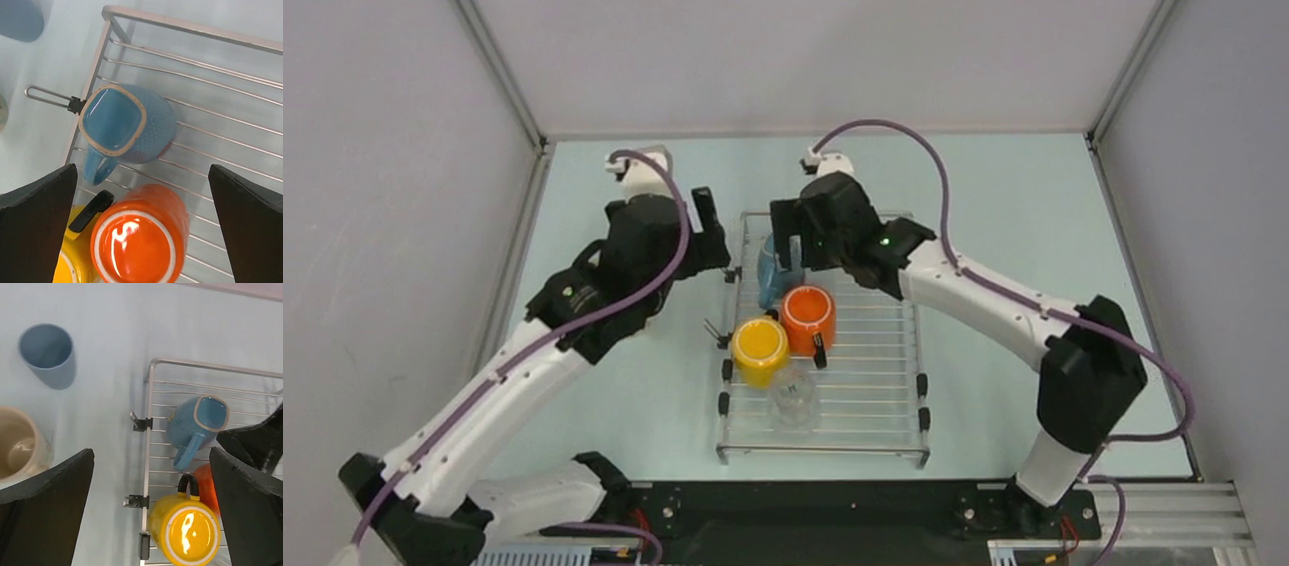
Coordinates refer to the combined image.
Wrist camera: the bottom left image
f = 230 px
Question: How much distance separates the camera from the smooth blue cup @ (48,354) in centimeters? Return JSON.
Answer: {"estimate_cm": 40}

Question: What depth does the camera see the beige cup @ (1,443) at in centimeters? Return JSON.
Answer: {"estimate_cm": 35}

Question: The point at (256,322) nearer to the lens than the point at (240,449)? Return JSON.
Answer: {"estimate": false}

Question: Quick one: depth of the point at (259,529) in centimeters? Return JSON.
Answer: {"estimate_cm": 8}

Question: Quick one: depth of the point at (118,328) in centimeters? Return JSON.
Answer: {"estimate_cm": 49}

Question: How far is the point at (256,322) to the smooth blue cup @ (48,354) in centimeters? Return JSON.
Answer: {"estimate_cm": 49}

